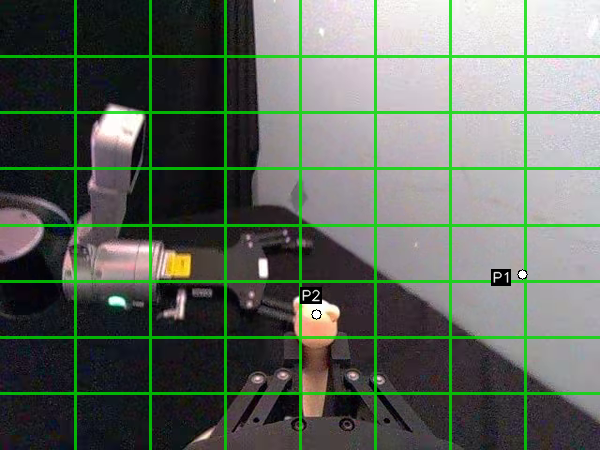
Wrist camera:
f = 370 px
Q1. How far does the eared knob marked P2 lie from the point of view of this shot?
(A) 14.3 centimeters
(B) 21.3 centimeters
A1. A

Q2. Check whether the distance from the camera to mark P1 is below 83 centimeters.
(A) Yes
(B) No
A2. A

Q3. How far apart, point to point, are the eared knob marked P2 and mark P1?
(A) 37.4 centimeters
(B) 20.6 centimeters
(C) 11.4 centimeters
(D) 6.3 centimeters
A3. A

